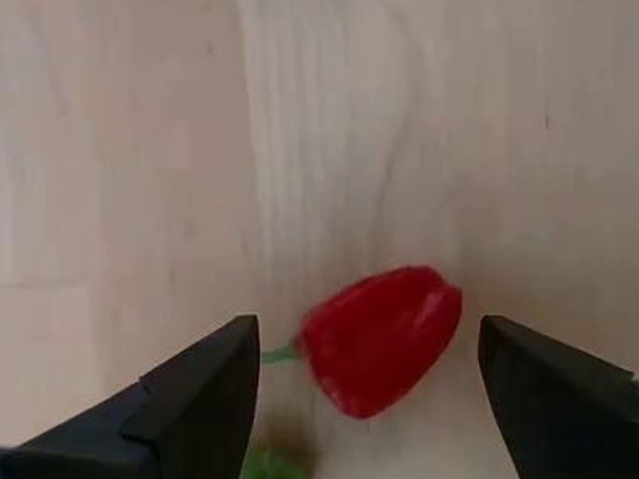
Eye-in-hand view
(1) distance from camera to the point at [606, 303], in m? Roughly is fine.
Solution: 0.11 meters
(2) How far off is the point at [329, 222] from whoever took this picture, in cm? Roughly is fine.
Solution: 12 centimeters
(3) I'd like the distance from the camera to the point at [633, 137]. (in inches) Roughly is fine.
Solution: 4 inches
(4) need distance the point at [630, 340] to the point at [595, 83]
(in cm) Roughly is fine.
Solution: 6 centimeters
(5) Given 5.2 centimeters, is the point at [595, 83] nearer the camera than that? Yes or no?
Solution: no
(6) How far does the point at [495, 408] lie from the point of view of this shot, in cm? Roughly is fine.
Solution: 10 centimeters
